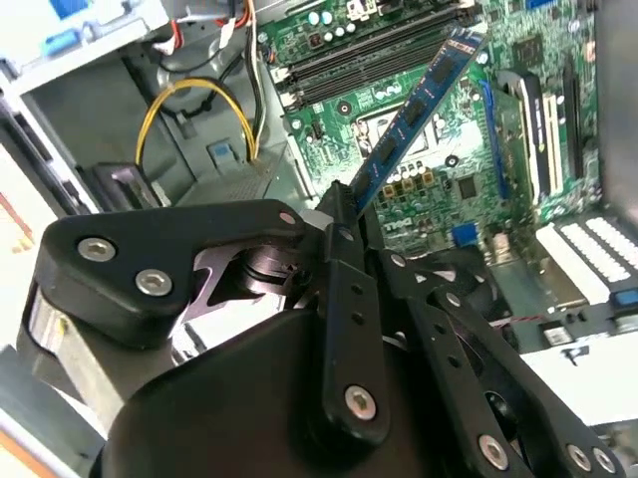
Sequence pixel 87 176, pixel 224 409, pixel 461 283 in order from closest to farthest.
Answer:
pixel 224 409 → pixel 87 176 → pixel 461 283

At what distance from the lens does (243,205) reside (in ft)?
0.365

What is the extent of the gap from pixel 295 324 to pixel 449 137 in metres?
0.297

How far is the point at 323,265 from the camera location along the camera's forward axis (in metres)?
0.106

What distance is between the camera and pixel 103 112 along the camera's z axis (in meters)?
0.265

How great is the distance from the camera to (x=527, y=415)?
0.092 metres

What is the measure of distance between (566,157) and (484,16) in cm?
13.8

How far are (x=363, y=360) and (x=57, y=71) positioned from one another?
20.2cm

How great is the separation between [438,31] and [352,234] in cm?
23.9

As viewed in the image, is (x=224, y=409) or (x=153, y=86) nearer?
(x=224, y=409)

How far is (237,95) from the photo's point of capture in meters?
0.339

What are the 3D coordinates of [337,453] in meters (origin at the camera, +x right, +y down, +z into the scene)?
(0.003, 0.035, 0.062)

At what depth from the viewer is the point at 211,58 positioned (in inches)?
12.68

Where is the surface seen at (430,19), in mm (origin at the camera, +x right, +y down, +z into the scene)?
(83, -159, 288)

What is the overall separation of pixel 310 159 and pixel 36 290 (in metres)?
0.297

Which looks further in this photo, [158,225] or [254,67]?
[254,67]

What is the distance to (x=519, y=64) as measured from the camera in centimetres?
30.5

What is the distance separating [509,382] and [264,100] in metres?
0.295

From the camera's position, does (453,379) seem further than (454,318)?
No

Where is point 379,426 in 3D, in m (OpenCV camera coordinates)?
(0.010, 0.031, 0.063)

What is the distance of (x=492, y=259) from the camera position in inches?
14.16

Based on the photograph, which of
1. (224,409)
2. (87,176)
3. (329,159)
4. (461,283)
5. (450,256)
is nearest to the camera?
(224,409)

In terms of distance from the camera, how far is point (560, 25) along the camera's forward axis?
11.39 inches
